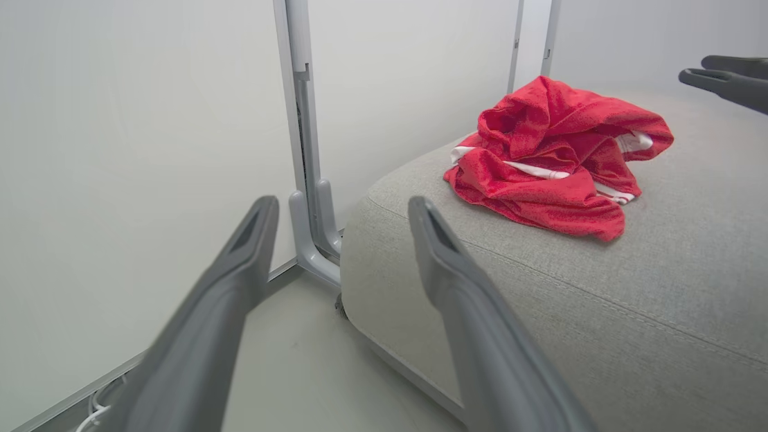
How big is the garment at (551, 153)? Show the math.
True span ≈ 19.4 cm
Endpoints: (478, 124), (639, 189)
Span in pixels = √((639 - 478)² + (189 - 124)²) = 174 px
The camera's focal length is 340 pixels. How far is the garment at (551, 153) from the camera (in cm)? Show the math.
Depth = focal length · true span / span in pixels = 340 · 19.4 / 174 = 37.9 cm
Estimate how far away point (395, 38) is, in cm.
85.2
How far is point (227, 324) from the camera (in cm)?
7.1
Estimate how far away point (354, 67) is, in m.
0.78
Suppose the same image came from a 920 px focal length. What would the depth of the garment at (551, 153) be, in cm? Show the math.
Depth = focal length · true span / span in pixels = 920 · 19.4 / 174 = 102.6 cm
